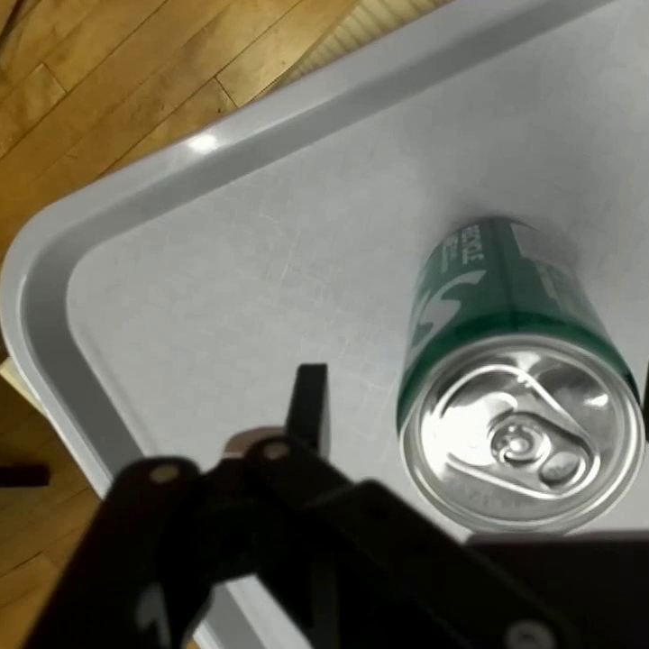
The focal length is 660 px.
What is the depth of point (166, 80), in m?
0.953
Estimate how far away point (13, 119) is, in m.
1.008
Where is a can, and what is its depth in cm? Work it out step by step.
Position in the image: (517, 404)
Edges: (400, 438), (606, 333)
Size in the image = √((606 − 400)² + (438 − 333)²) = 231 px
Real size ≈ 5.2 cm
Distance = focal length × real size ÷ size in the image = 660 × 5.2 ÷ 231 = 14.9 cm
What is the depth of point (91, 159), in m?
1.009
